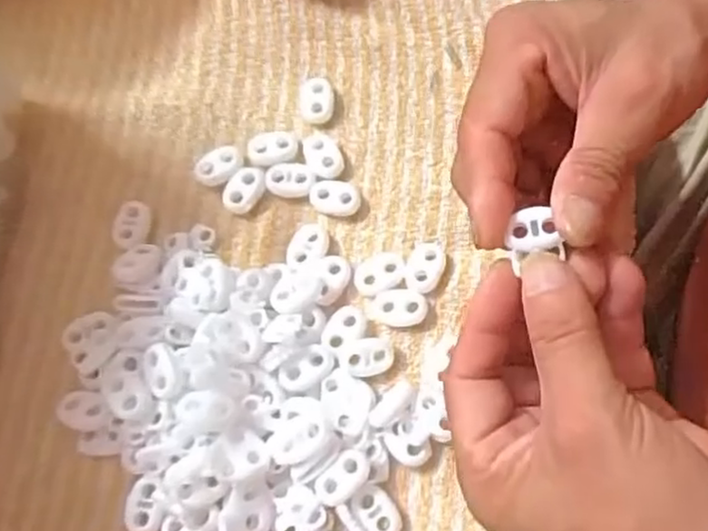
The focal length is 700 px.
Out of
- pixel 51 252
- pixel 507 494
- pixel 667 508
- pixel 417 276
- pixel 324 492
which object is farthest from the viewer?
pixel 51 252

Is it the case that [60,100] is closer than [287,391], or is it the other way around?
[287,391]

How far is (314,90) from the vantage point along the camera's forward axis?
332mm

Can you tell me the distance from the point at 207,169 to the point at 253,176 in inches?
0.81

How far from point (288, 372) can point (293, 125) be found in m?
0.12

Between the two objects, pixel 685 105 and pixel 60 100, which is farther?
pixel 60 100

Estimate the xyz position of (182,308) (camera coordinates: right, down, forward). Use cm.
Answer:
(-6.8, 1.7, 29.5)

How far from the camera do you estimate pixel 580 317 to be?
21.3 cm

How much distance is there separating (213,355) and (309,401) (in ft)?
0.13

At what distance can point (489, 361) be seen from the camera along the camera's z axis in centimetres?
23.7

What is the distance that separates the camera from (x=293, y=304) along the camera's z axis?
0.958 feet

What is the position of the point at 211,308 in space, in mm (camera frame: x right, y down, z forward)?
(-56, 17, 291)

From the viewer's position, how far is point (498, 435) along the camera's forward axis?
0.756 feet

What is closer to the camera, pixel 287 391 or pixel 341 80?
pixel 287 391

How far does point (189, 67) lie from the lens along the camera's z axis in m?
0.35

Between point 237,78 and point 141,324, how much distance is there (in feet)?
0.42

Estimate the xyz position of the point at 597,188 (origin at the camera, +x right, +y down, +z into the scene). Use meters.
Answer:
(0.083, -0.026, 0.229)

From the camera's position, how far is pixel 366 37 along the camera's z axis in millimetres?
343

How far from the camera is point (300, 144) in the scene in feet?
1.08

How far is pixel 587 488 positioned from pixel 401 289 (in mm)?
124

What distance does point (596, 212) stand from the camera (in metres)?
0.23

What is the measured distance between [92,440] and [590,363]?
199mm

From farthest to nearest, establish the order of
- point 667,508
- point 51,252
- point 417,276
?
point 51,252 > point 417,276 > point 667,508
